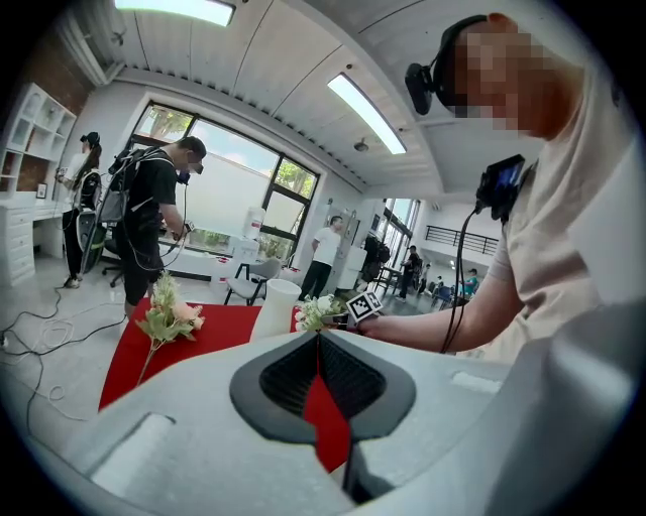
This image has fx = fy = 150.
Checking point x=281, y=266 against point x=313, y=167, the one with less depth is point x=281, y=266.
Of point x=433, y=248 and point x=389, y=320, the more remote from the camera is point x=433, y=248.
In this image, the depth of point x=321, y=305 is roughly 0.50 metres.
